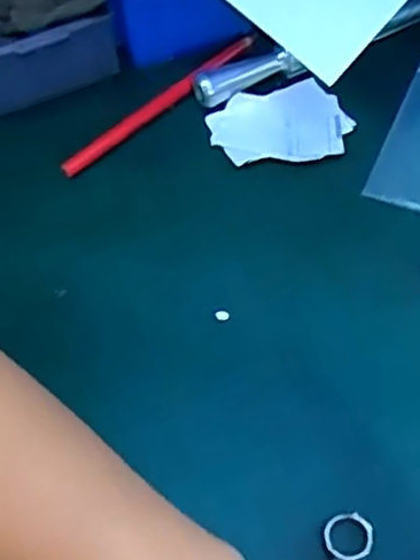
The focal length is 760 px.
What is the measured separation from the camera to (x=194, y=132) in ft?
1.533

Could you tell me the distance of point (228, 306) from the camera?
408mm

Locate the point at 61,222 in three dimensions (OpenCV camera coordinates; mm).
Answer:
(-88, -34, 450)

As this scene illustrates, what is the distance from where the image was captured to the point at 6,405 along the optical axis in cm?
29.8

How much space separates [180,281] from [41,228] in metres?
0.093

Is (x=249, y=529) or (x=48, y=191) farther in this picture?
(x=48, y=191)

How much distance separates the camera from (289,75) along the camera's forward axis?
0.484 meters

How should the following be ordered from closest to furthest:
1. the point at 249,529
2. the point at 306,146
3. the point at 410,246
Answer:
the point at 249,529 → the point at 410,246 → the point at 306,146

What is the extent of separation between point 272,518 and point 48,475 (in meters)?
0.111

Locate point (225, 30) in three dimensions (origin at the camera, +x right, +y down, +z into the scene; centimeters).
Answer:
(1.0, -16.3, 49.9)

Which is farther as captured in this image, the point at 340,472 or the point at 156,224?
the point at 156,224

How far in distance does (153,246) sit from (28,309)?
78 millimetres

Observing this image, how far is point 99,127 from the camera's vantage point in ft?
1.543

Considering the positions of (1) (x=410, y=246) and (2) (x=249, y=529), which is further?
(1) (x=410, y=246)

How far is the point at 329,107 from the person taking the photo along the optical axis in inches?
18.50

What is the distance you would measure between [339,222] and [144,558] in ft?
0.738

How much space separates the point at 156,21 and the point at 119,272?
16.4 cm

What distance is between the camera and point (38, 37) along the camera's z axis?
459mm

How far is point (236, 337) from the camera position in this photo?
40.0 centimetres

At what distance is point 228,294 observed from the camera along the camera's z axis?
412mm

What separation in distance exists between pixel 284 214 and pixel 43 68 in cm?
17.4

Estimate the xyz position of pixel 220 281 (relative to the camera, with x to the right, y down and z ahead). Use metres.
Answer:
(0.006, 0.001, 0.418)

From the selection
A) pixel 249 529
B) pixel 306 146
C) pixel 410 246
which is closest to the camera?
pixel 249 529
